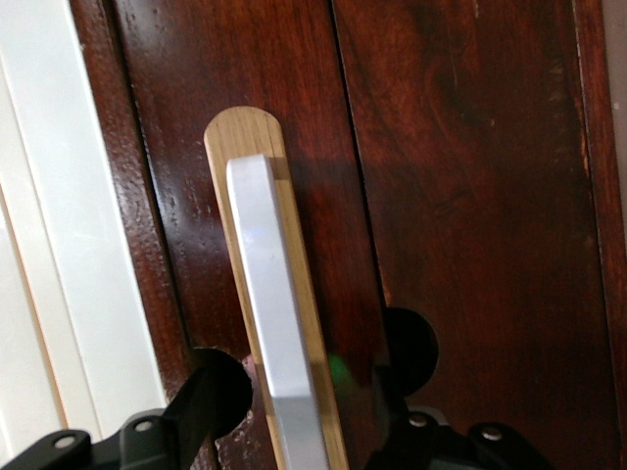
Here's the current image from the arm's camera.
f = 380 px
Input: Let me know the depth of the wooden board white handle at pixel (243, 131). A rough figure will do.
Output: About 142 millimeters.
